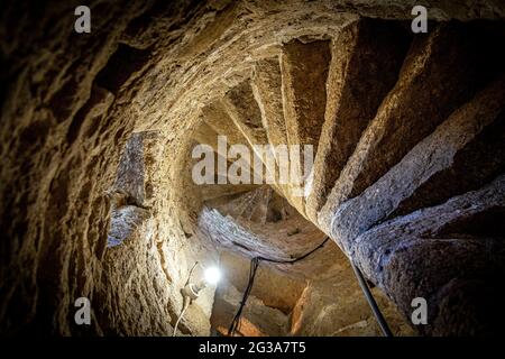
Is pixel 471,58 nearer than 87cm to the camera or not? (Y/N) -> N.
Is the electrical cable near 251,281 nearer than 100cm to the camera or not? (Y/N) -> N.
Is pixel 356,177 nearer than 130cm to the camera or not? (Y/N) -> N.
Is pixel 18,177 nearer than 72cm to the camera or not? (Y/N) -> N.
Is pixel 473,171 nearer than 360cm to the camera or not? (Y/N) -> Y.
